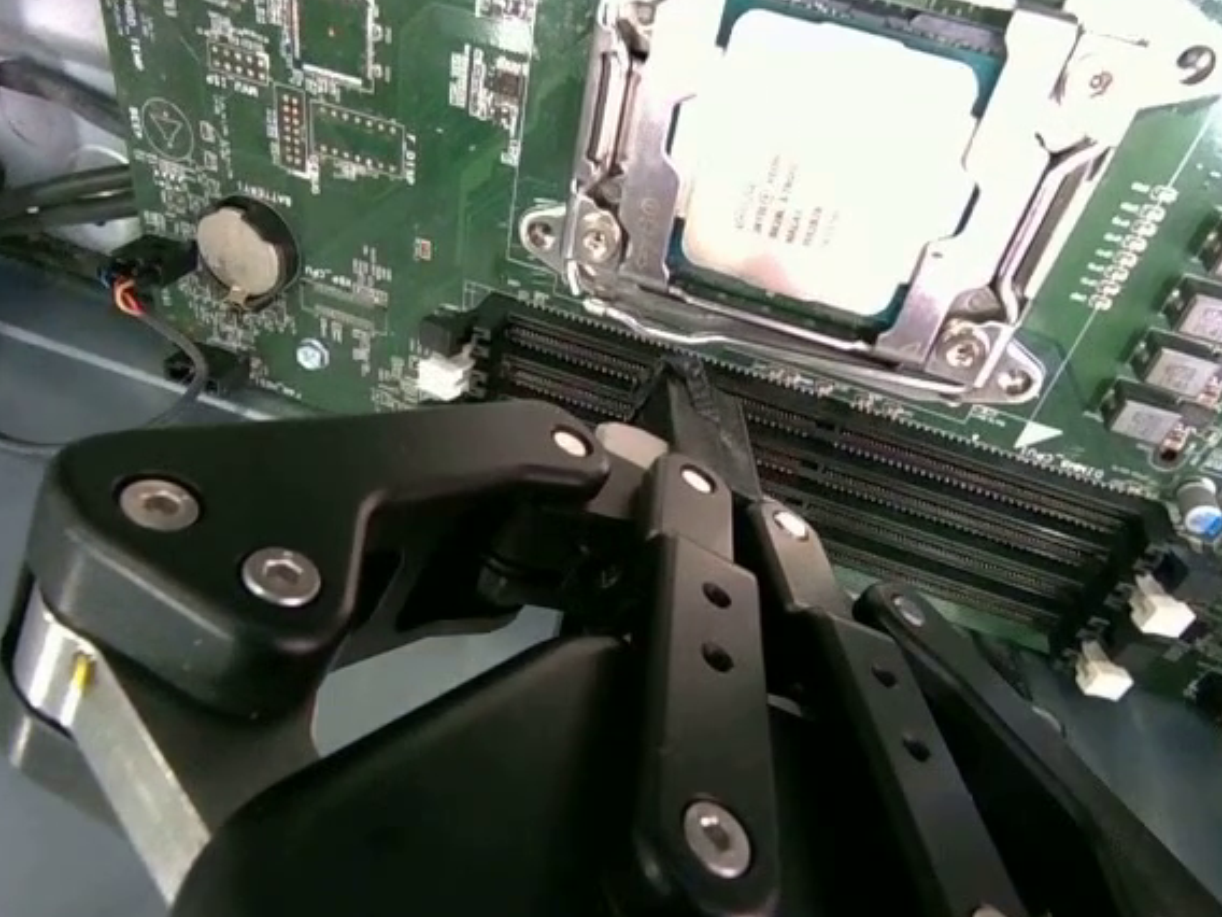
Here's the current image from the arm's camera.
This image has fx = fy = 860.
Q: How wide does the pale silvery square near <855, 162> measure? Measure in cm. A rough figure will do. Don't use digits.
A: Five centimetres
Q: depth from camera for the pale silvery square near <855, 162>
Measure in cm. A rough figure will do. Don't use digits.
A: Fourteen centimetres
